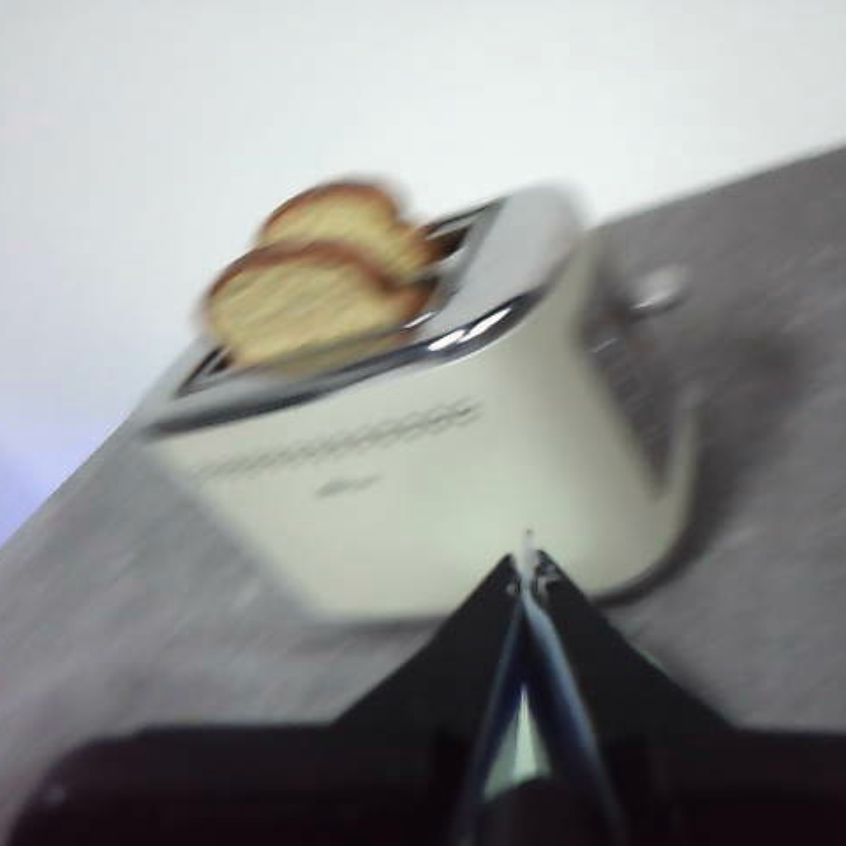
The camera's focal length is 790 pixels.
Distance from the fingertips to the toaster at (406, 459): 0.23 metres.
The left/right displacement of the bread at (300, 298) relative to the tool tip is 0.10 metres to the left.
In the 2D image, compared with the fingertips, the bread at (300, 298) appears higher.
